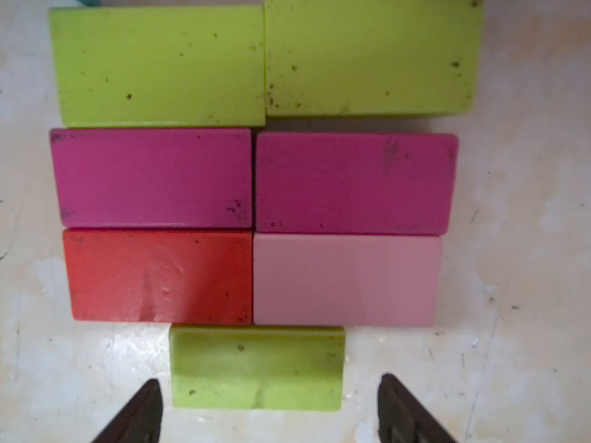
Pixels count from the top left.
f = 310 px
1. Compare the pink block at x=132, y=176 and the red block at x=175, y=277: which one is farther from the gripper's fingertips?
The pink block
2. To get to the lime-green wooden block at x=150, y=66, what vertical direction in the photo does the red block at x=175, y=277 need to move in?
Up
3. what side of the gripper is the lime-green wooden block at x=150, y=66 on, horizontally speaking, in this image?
Left
